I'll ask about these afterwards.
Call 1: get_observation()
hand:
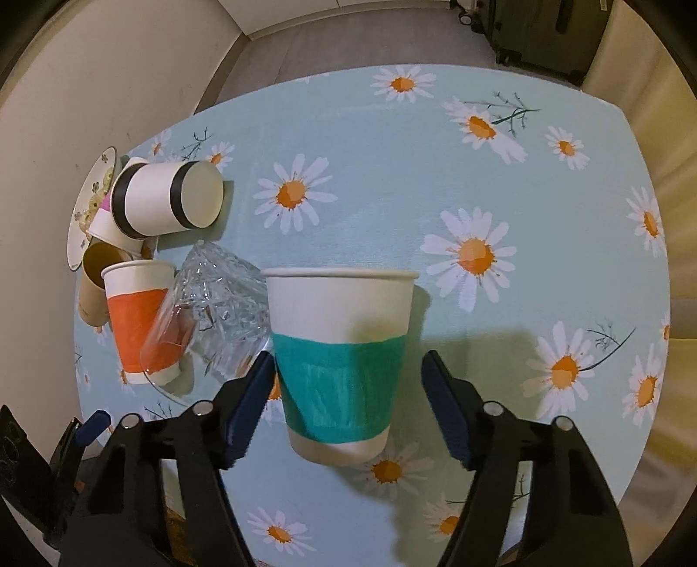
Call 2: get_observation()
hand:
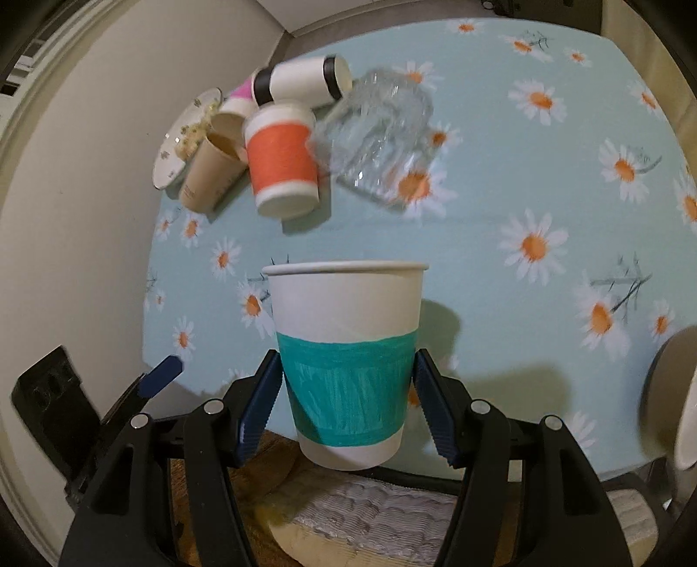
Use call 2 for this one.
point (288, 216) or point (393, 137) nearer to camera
Point (393, 137)

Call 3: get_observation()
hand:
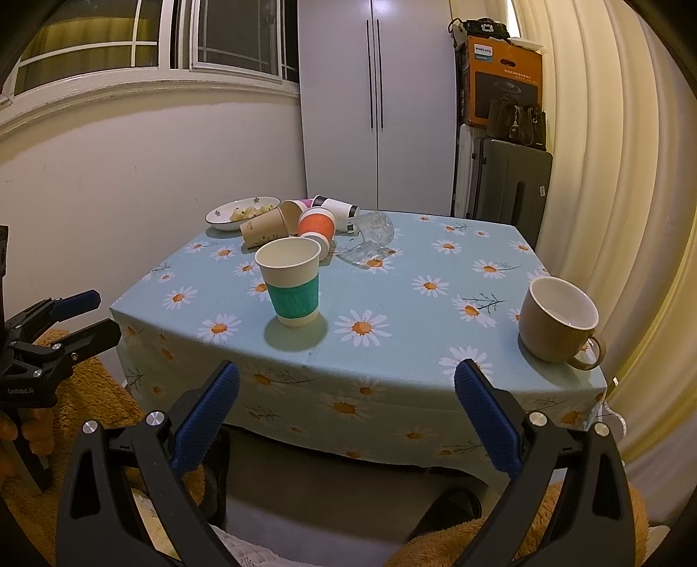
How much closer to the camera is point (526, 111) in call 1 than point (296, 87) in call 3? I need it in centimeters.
126.8cm

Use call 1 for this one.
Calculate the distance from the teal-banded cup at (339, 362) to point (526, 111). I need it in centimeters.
Approximately 22.9cm

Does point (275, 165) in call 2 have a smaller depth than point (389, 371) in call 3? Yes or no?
Yes

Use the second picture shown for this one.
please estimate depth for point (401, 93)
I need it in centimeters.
Approximately 15.6cm

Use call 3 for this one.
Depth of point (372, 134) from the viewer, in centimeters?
Approximately 149.5cm

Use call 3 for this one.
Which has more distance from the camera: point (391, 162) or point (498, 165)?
Point (391, 162)

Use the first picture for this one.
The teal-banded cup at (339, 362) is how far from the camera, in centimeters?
Approximately 9.8cm

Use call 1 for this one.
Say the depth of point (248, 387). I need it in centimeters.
Approximately 8.9cm

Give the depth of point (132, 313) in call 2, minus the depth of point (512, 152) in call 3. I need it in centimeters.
-35.5cm

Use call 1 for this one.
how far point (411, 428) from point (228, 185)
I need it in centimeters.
Approximately 23.6cm

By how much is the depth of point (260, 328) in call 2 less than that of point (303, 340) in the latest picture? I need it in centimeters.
5.2cm

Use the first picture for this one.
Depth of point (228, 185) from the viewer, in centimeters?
Approximately 20.6cm

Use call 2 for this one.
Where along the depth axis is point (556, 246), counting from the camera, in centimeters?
Approximately 14.5cm

